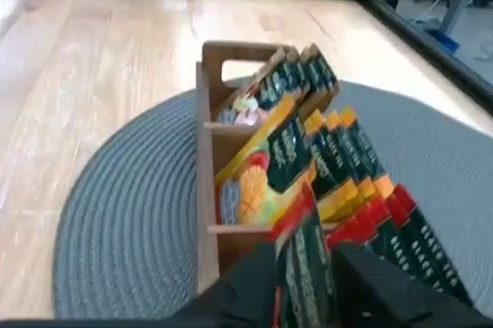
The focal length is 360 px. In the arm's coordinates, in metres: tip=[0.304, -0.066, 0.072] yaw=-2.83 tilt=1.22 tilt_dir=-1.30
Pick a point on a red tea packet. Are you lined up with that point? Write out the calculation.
Red tea packet: pixel (302, 266)
Going straight down, the gripper lands at: (305, 248)
Gap right in the image ≈ -0.002 m
Gap up in the image ≈ -0.008 m
Image right, in the arm's axes = (cos(yaw), sin(yaw)) = (cos(-2.83), sin(-2.83)) = (-0.952, -0.307)
Image up, in the arm's axes = (-sin(yaw), cos(yaw)) = (0.307, -0.952)
Move = gap right × image right + gap up × image up = -0.002 × (-0.952, -0.307) + (-0.008) × (0.307, -0.952) = (-0.001, 0.008) m
New position = tip + move = (0.304, -0.066) + (-0.001, 0.008) = (0.303, -0.058) m
Length of the move = √((-0.001)² + 0.008²) = 0.008 m
Lined up (within 0.02 m)? 0.008 < 0.02, so yes
